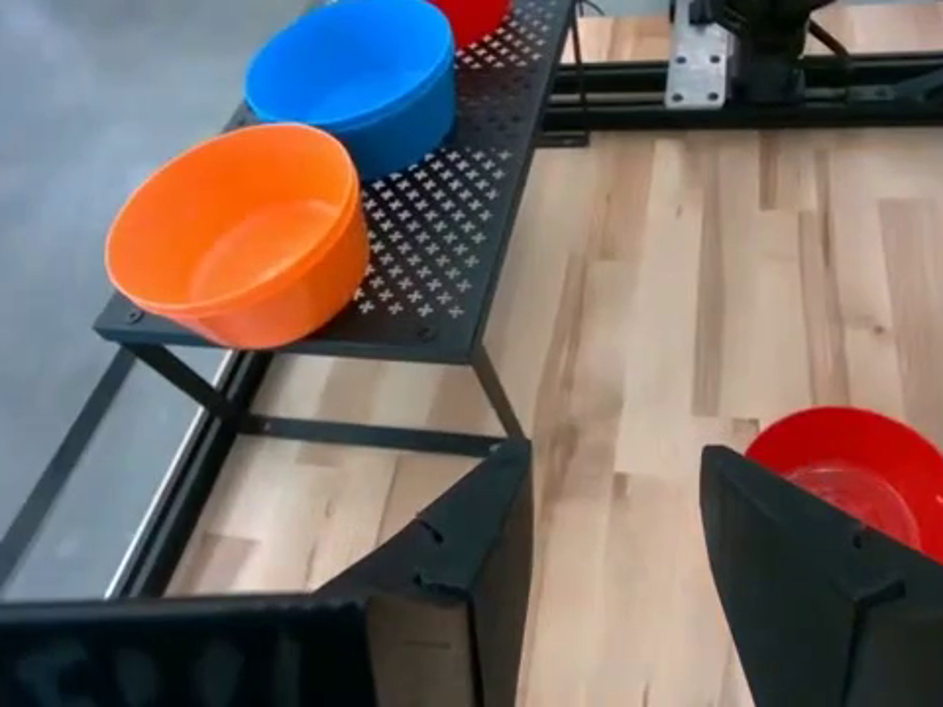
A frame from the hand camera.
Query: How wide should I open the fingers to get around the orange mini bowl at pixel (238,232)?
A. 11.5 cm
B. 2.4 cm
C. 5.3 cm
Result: A. 11.5 cm
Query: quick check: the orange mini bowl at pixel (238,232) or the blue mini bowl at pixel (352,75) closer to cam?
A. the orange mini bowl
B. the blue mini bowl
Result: A. the orange mini bowl
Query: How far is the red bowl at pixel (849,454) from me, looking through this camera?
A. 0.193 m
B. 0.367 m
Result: B. 0.367 m
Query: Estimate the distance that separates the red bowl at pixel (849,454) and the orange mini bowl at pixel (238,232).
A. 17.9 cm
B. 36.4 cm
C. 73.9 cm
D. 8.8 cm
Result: B. 36.4 cm
